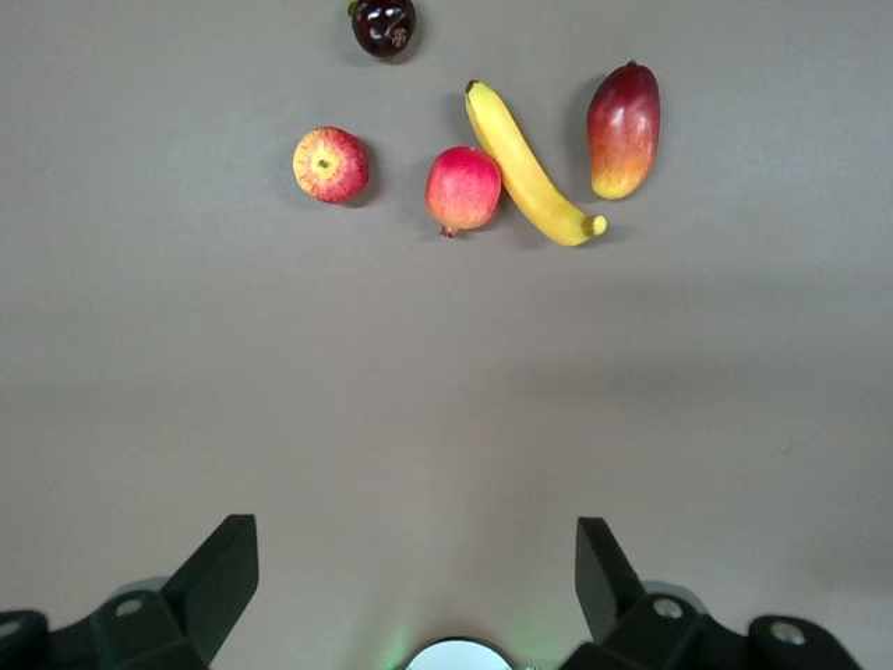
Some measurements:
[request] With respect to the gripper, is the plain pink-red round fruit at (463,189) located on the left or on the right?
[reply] Right
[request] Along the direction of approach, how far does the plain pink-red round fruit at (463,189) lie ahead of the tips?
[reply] 35.5 cm
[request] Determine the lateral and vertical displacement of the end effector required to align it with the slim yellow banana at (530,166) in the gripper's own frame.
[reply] Right by 8.8 cm, up by 20.0 cm
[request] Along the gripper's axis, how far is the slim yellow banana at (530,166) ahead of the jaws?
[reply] 38.2 cm
